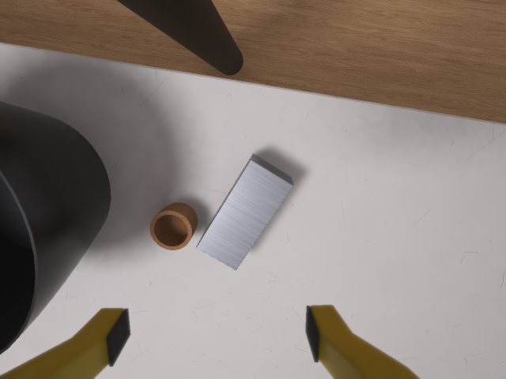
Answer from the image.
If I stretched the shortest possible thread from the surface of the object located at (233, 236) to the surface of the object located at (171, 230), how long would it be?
approximately 0.4 inches
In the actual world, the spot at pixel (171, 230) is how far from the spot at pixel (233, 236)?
approximately 3.4 inches
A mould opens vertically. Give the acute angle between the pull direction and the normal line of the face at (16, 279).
approximately 77°
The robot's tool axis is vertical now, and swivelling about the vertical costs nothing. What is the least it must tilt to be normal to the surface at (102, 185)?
approximately 76°
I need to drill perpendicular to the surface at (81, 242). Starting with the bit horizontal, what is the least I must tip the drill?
approximately 11°
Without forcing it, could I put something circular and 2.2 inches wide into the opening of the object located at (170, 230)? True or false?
false
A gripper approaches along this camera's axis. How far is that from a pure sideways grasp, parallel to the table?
approximately 74°
